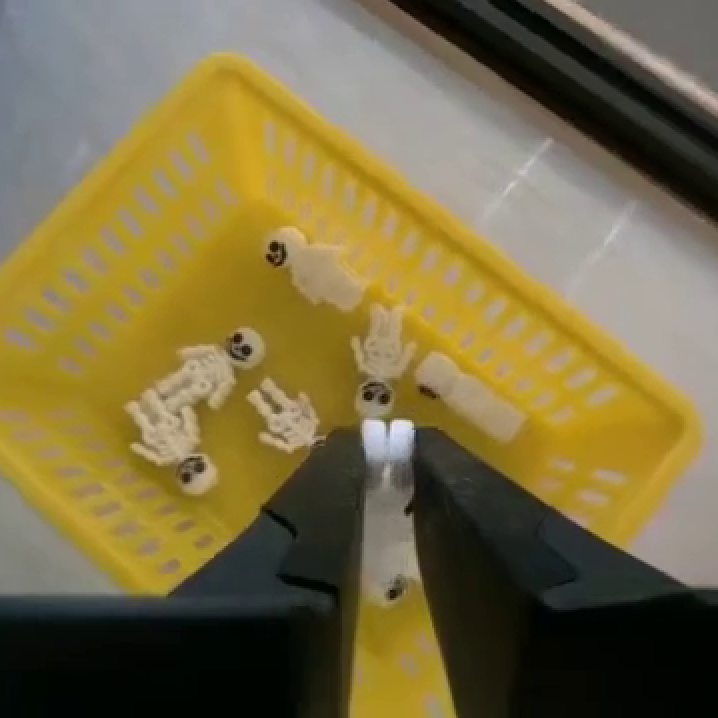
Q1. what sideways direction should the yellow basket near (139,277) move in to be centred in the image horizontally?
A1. right

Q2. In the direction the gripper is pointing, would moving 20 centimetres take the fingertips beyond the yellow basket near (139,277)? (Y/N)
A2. Y

